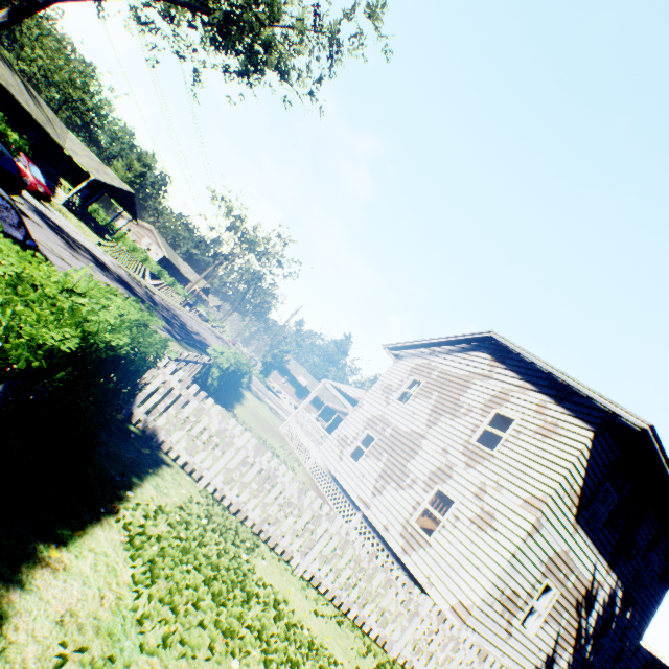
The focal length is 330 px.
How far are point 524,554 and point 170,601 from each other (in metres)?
9.52

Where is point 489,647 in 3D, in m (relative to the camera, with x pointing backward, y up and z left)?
(-9.09, -8.50, -4.22)

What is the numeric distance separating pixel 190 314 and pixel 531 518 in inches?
2083

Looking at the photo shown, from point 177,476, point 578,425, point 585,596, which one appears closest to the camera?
point 177,476

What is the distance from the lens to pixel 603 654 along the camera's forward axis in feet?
39.2

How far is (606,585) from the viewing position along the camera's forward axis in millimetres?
11344

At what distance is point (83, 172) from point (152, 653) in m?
52.6

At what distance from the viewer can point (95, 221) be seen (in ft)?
133

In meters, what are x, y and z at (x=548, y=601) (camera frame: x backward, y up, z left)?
(-10.13, -8.09, -6.48)

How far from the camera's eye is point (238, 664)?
3.50m

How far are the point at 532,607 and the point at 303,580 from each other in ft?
51.4

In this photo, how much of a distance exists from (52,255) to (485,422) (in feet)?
57.2

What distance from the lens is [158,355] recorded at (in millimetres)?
4574

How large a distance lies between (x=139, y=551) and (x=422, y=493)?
1021 centimetres

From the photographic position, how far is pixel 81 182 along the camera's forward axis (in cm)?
4141

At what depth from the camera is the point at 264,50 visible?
21516mm

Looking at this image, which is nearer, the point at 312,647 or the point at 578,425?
the point at 312,647

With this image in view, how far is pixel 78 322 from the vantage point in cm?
285

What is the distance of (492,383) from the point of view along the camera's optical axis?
13383 mm

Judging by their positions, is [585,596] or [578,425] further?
[585,596]

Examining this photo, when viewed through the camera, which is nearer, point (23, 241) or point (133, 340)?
point (133, 340)

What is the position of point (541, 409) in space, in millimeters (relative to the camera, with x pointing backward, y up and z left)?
(-11273, -2519, -6993)

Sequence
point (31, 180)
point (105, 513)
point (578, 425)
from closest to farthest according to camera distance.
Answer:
1. point (105, 513)
2. point (578, 425)
3. point (31, 180)
